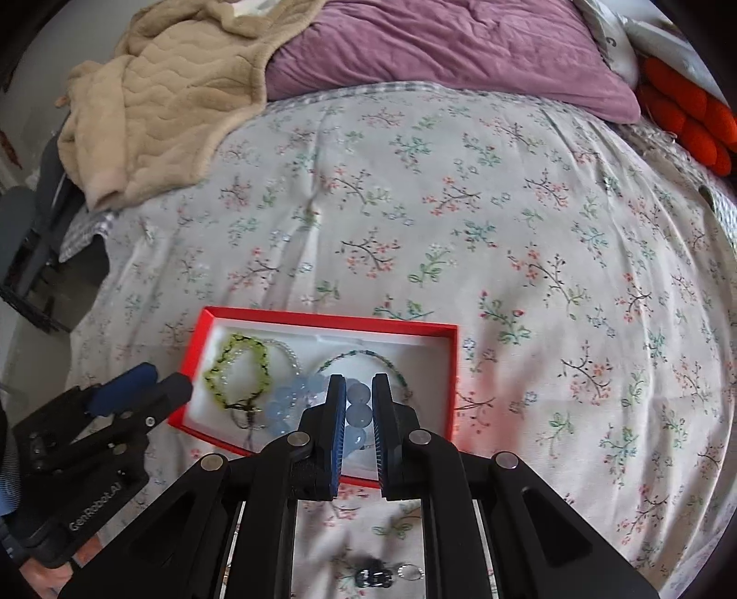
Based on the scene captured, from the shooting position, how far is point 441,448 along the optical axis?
6.8cm

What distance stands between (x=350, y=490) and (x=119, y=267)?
21.71 inches

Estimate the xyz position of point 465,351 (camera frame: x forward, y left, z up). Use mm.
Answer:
(204, -80, -30)

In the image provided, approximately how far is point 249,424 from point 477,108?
0.43 meters

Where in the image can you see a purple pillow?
(438,46)

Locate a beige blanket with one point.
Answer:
(175,92)

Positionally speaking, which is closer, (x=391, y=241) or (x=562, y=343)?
(x=562, y=343)

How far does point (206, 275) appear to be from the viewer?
0.914 ft

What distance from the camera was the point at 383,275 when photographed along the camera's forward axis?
24.0 centimetres

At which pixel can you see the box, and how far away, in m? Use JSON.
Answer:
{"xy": [323, 320], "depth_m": 0.177}

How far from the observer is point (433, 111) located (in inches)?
11.50

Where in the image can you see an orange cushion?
(690, 124)

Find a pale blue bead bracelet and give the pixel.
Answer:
(281, 399)

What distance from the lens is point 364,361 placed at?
170 millimetres

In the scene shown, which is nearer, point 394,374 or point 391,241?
point 394,374

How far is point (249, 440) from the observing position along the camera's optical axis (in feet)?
0.51

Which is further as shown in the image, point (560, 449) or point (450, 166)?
point (450, 166)

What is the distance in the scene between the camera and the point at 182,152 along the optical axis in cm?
36.2

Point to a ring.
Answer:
[410,572]

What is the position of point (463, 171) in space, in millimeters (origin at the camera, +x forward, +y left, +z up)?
(267, -111, 152)

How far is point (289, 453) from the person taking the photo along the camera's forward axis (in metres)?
0.07

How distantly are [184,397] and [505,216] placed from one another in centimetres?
30.2

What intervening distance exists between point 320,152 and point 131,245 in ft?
1.39
